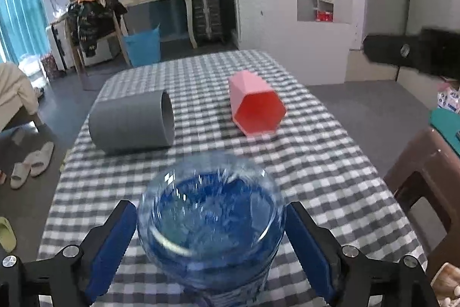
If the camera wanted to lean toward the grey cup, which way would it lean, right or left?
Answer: Left.
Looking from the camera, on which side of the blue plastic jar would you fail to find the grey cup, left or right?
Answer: Right.
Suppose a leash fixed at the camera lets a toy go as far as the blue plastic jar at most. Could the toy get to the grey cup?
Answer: No.
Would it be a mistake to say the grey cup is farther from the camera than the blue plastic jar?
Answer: No.
